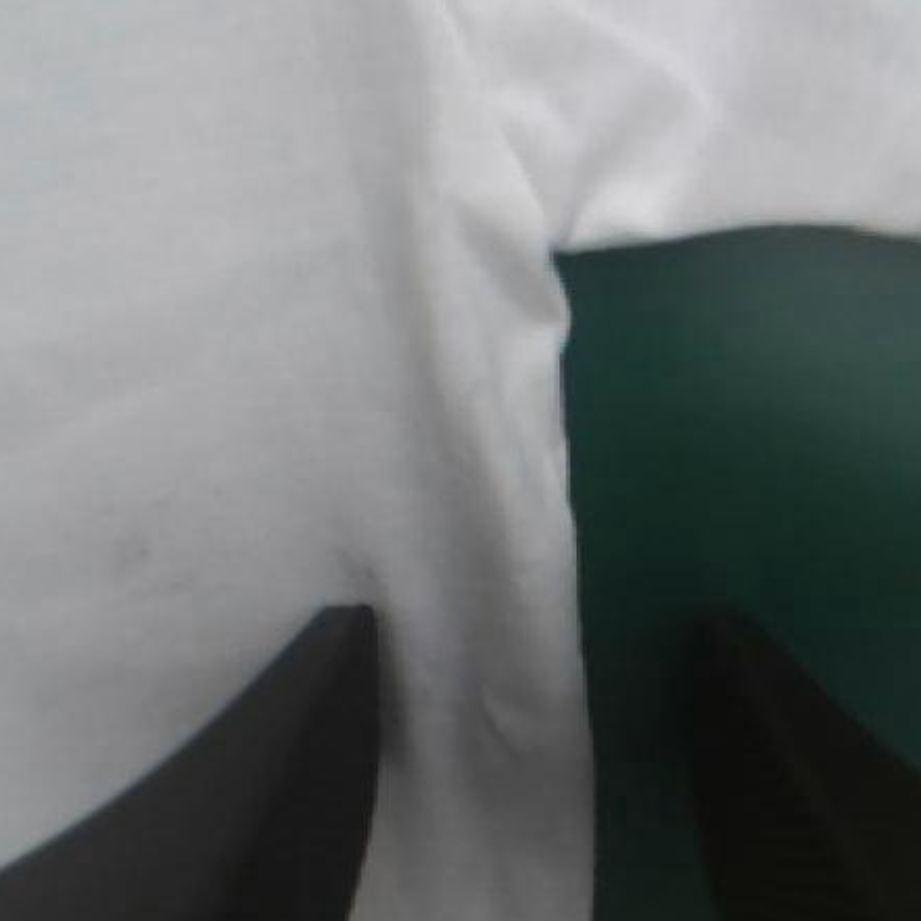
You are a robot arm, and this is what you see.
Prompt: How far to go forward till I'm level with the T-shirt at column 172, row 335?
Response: 0.9 cm.

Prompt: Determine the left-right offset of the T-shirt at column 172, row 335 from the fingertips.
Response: About 4.1 cm left, I think.

